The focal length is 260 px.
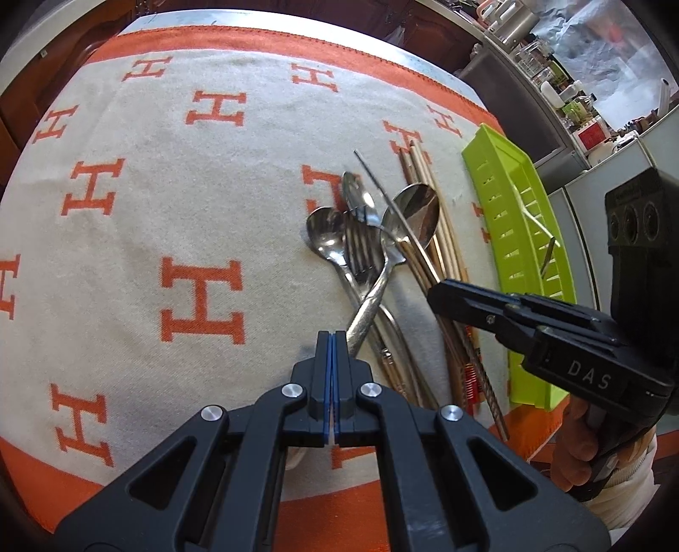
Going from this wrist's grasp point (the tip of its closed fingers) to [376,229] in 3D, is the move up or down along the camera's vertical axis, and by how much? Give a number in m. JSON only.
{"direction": "up", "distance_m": 0.059}

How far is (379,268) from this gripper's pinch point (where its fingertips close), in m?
0.06

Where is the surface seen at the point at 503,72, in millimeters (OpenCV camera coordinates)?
(633, -721, 606)

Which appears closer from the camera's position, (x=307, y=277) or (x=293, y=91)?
(x=307, y=277)

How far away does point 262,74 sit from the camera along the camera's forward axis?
0.625 feet

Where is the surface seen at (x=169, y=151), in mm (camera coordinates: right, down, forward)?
(-111, -79, 140)

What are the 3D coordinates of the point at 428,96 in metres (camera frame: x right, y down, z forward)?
(0.132, -0.236, 0.287)

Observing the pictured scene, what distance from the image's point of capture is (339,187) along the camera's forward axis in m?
0.18

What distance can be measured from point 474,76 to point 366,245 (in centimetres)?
110.0

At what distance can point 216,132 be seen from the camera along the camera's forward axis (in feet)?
0.51

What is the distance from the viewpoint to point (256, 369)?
0.12 meters

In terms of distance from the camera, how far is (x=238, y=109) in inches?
6.64

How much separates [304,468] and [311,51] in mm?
387

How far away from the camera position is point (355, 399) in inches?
3.03

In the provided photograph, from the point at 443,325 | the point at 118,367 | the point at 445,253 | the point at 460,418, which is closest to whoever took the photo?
the point at 460,418

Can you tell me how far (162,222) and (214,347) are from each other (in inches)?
3.06

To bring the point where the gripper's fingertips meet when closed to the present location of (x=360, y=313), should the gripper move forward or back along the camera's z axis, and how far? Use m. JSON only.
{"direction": "forward", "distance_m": 0.019}

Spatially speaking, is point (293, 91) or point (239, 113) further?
point (293, 91)

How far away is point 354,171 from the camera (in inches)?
7.38

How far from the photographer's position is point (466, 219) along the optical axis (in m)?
0.22

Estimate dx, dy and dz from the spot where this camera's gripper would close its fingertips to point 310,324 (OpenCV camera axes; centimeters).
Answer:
(-1.2, -0.3, 1.2)

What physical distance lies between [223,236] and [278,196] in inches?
1.71

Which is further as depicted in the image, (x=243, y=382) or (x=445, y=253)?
(x=445, y=253)

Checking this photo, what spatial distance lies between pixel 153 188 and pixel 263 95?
12.2 cm

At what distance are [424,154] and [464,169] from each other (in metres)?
0.07

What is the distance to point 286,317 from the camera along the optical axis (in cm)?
13.9

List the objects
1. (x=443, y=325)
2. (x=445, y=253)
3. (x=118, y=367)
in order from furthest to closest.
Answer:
1. (x=445, y=253)
2. (x=443, y=325)
3. (x=118, y=367)
